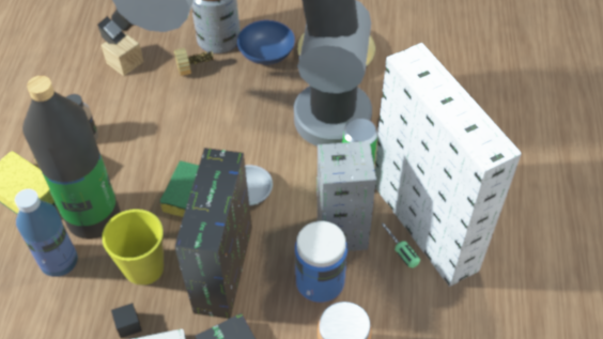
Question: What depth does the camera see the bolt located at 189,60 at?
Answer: Approximately 1.44 meters.

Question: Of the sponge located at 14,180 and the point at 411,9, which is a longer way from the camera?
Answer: The more distant is the point at 411,9.

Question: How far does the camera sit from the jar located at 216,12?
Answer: The camera is 1.41 meters from the jar located at 216,12.

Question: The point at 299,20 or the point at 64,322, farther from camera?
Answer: The point at 299,20 is farther.

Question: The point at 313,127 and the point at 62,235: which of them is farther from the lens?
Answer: That would be the point at 313,127.

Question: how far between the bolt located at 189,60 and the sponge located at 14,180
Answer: roughly 0.38 meters

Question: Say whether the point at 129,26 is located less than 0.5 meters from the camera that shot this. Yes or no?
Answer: no

